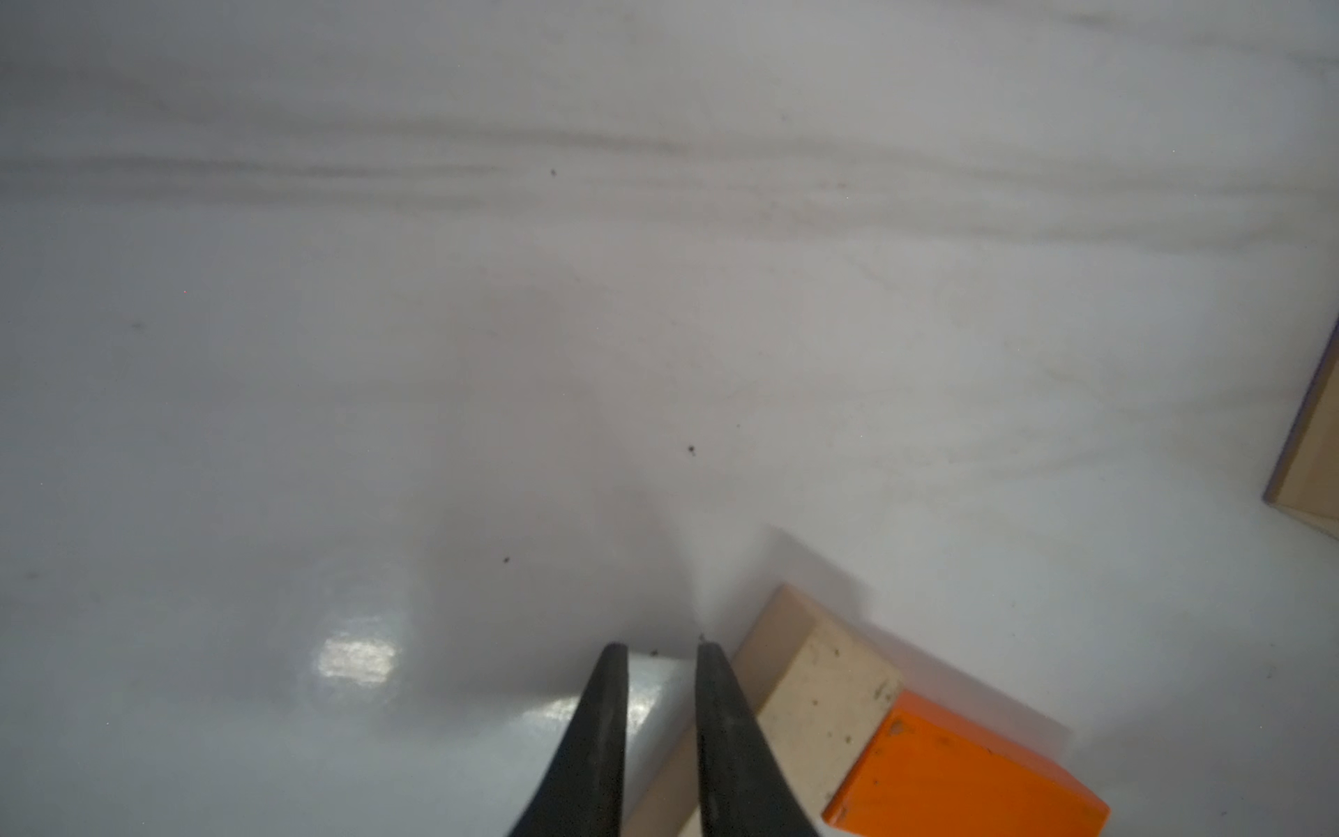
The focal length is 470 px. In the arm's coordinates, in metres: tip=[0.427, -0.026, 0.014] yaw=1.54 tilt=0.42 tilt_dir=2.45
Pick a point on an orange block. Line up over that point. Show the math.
Orange block: at (941, 780)
Going straight down, the gripper lands at: (658, 659)
Error right in the picture ≈ 0.062 m
Error up in the picture ≈ -0.028 m
Picture right, in the arm's axes = (cos(yaw), sin(yaw)) = (cos(1.54), sin(1.54)) = (0.031, 1.000)
Picture up, in the arm's axes = (-sin(yaw), cos(yaw)) = (-1.000, 0.031)
Move = error right * picture right + error up * picture up = 0.062 * (0.031, 1.000) + (-0.028) * (-1.000, 0.031) = (0.030, 0.061) m
New position = tip + move = (0.427, -0.026) + (0.030, 0.061) = (0.457, 0.035) m
Length of the move = sqrt(0.030^2 + 0.061^2) = 0.068 m
Already lined up (within 0.02 m)? 0.068 >= 0.02, so no
